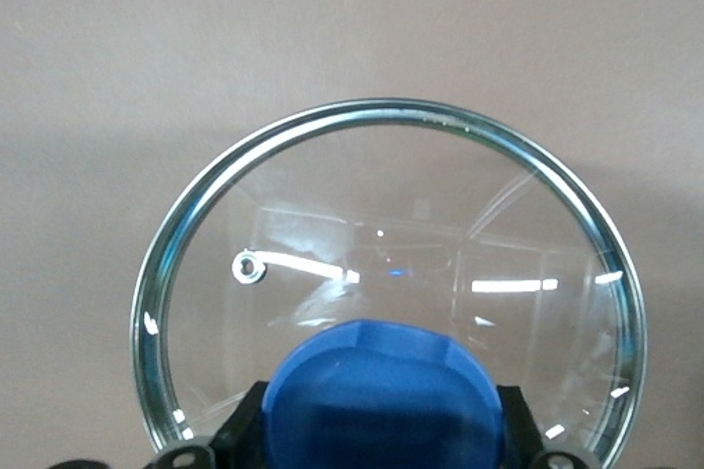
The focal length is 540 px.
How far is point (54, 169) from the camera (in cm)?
34.4
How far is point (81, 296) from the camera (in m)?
0.35
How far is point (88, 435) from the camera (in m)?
0.37
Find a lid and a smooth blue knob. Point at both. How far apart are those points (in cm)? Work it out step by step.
Lid: at (389, 303), depth ≈ 31.7 cm
Smooth blue knob: at (383, 425), depth ≈ 13.5 cm
Offset in the image plane ≈ 1.0 cm
Depth offset = 31.7 - 13.5 = 18.2 cm
Distance = √(offset in the image plane² + depth offset²) = √(1.0² + 18.2²) = 18.2 cm
